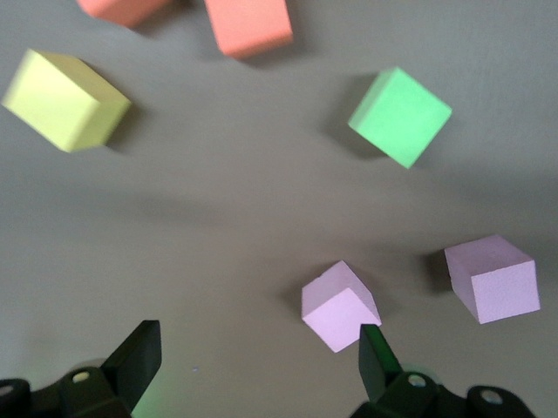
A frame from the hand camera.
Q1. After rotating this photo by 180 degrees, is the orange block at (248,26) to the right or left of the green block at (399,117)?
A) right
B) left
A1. A)

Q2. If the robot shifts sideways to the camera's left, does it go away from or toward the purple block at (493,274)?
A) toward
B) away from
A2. B)

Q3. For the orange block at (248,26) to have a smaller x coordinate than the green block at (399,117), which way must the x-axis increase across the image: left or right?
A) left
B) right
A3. B)

